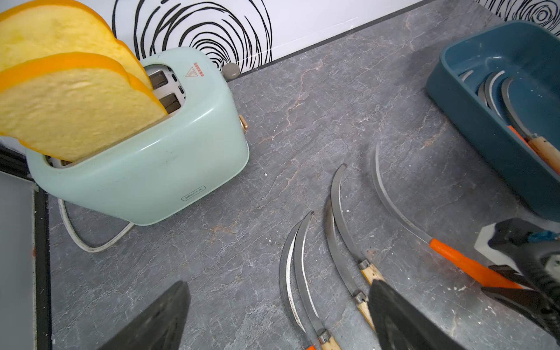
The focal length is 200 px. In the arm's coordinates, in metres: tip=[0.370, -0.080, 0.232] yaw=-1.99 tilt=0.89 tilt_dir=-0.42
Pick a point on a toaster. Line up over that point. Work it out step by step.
Toaster: at (150, 175)
Where the gripper would land: (279, 274)
Offset right in the picture ~ -0.151 m
Offset up in the picture ~ 0.103 m
Picture right, in the arm's axes = (cos(yaw), sin(yaw)) = (cos(-1.99), sin(-1.99)) = (-0.407, -0.913)
Picture up, in the arm's axes = (-sin(yaw), cos(yaw)) = (0.913, -0.407)
Move = offset right * picture right + offset up * picture up = -0.151 * (-0.407, -0.913) + 0.103 * (0.913, -0.407) = (0.155, 0.096) m
Goal = tip + move = (0.370, -0.080) + (0.155, 0.096) = (0.525, 0.016) m
Distance to move = sqrt(0.155**2 + 0.096**2) = 0.182 m
Lined up before the move (within 0.02 m)? 0.182 >= 0.02, so no
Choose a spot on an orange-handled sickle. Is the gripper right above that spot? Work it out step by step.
Orange-handled sickle: at (487, 276)
Where the gripper would land: (279, 274)
Offset right in the picture ~ 0.281 m
Offset up in the picture ~ -0.003 m
Picture right, in the arm's axes = (cos(yaw), sin(yaw)) = (cos(-1.99), sin(-1.99)) = (-0.407, -0.913)
Picture up, in the arm's axes = (-sin(yaw), cos(yaw)) = (0.913, -0.407)
Move = offset right * picture right + offset up * picture up = 0.281 * (-0.407, -0.913) + (-0.003) * (0.913, -0.407) = (-0.117, -0.255) m
Goal = tip + move = (0.370, -0.080) + (-0.117, -0.255) = (0.253, -0.335) m
Distance to move = sqrt((-0.117)**2 + (-0.255)**2) = 0.281 m
Lined up (within 0.02 m)? 0.281 >= 0.02, so no
